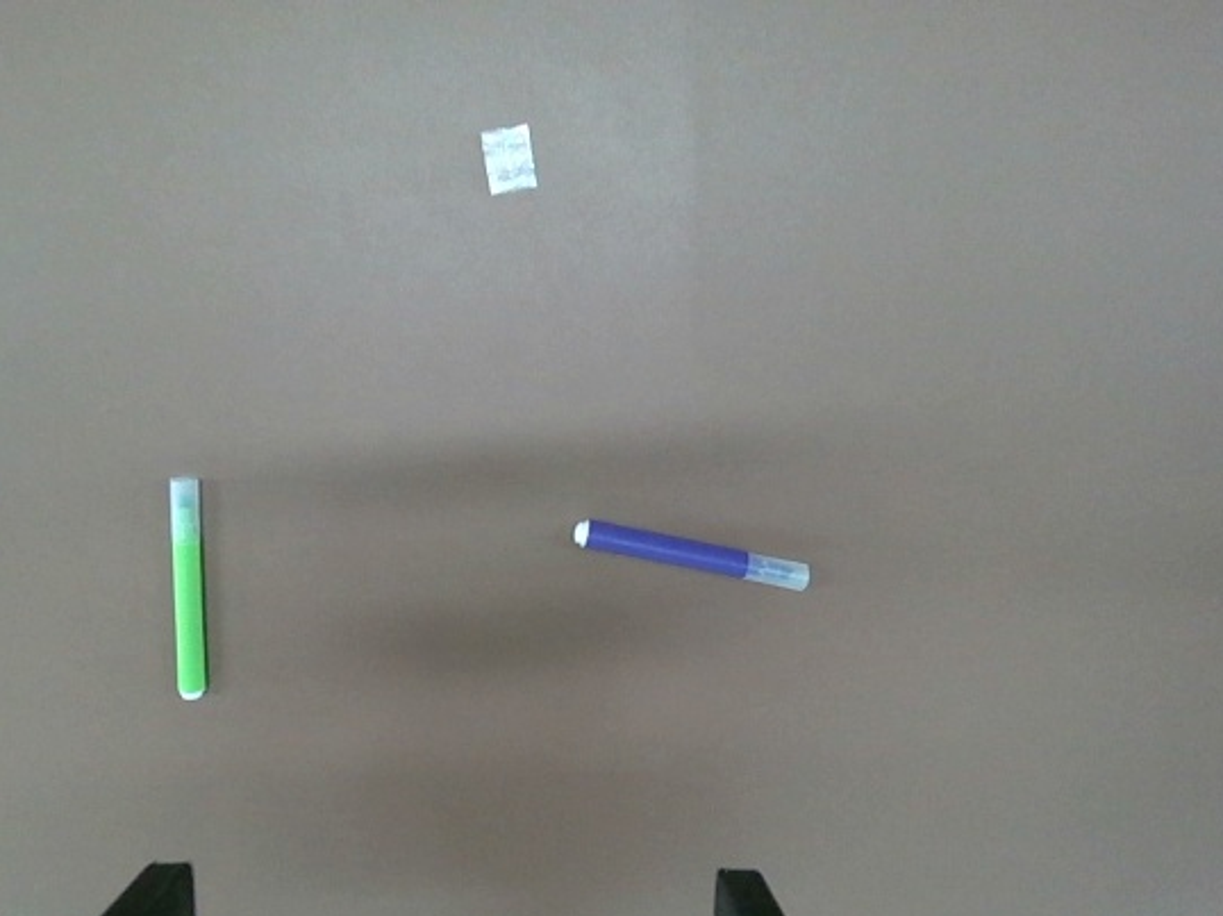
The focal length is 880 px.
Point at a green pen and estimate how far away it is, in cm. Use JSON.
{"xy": [189, 587], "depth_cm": 50.1}
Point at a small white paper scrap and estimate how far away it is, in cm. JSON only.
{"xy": [508, 160], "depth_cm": 43.7}
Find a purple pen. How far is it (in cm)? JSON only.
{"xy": [689, 553], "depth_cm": 48.8}
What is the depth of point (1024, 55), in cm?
41.8
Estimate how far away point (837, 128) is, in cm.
42.9
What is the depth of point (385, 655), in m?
0.52
